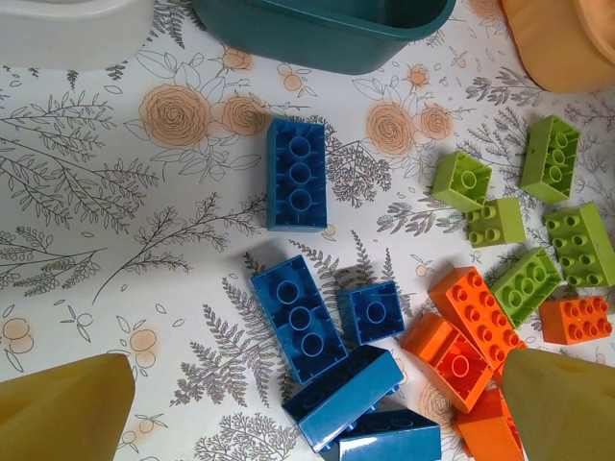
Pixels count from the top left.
**Question:** What's the z-distance of pixel column 50, row 147 from the camera?
**Answer:** around 19.7 cm

**Question:** How far does the camera sit from the blue bricks seen at column 296, row 173?
**Answer:** around 22.5 cm

**Question:** How far from the camera would you say pixel column 92, row 345 is?
**Answer:** around 19.0 cm

**Question:** Looking at this photo, what's the depth of pixel column 12, row 151?
**Answer:** around 19.1 cm

**Question:** is pixel column 331, row 439 more distant from the lens than pixel column 260, row 78
Reply YES or NO.
**Answer:** NO

**Question:** What is the depth value of pixel column 453, row 289?
**Answer:** around 24.5 cm

